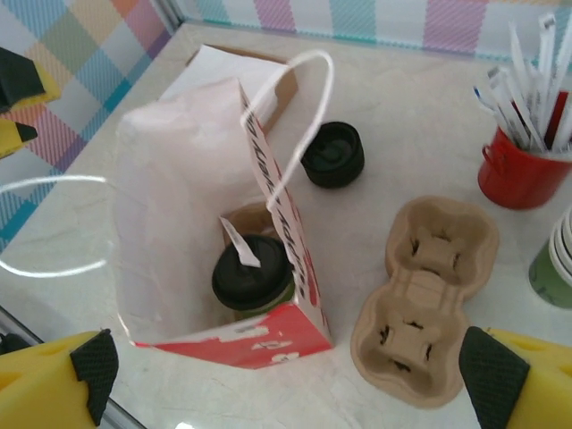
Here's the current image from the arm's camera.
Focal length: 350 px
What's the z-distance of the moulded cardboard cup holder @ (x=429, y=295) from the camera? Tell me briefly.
About 35 cm from the camera.

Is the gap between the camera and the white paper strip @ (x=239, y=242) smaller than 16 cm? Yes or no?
No

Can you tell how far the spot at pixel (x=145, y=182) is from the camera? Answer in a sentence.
The camera is 33 cm from the spot at pixel (x=145, y=182).

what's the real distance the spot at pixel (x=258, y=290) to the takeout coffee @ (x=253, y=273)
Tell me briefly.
Around 2 cm.

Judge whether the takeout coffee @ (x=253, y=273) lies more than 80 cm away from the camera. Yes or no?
No

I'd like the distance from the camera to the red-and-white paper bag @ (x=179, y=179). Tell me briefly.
Close to 40 cm.

